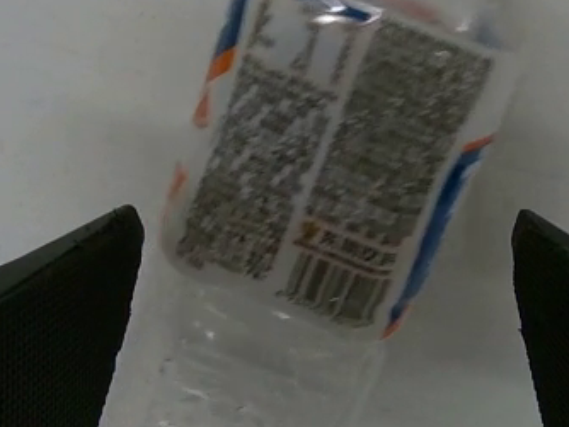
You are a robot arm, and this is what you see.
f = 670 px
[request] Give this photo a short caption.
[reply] Clear labelled bottle between gripper fingers
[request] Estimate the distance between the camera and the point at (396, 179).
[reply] 5.5 inches or so.
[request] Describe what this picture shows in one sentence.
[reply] A clear plastic bottle with a printed label lies on a pale surface between two dark gripper fingers, in a blurry close-up.
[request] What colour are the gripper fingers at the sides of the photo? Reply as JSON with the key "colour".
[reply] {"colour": "black"}
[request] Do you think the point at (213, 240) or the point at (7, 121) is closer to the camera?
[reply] the point at (213, 240)
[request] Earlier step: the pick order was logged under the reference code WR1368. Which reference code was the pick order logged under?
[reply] WR1368
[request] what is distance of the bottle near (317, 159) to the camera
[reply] 5.5 inches from the camera.
